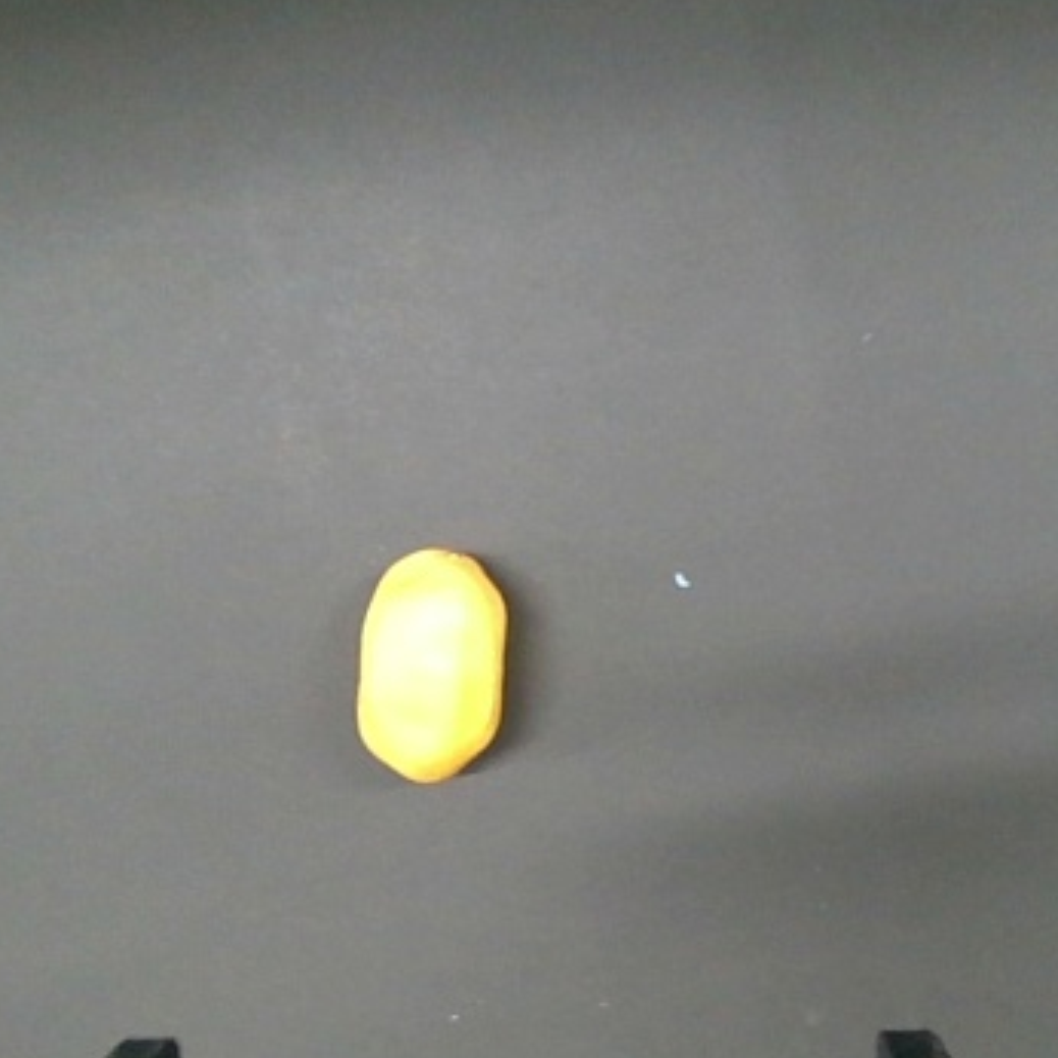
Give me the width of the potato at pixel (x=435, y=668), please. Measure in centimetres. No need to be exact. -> 6 cm
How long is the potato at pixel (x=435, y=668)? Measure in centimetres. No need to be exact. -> I'd put the potato at pixel (x=435, y=668) at 9 cm.
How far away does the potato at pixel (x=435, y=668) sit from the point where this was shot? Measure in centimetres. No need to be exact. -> 46 cm.
